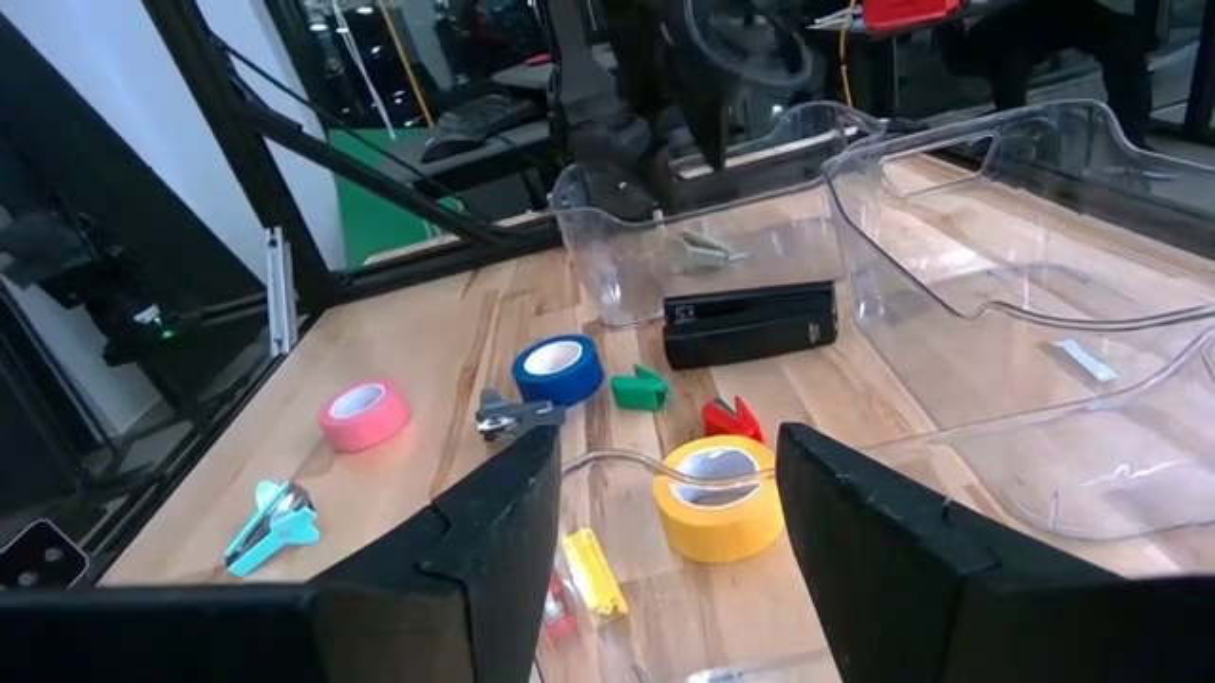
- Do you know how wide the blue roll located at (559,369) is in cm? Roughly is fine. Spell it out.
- six centimetres
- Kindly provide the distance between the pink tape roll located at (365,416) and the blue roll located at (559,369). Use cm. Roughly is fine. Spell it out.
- fourteen centimetres
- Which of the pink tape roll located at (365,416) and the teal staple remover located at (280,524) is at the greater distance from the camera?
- the pink tape roll
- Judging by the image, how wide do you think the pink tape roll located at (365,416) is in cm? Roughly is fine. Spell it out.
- six centimetres
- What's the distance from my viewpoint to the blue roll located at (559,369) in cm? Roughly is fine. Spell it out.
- forty-four centimetres
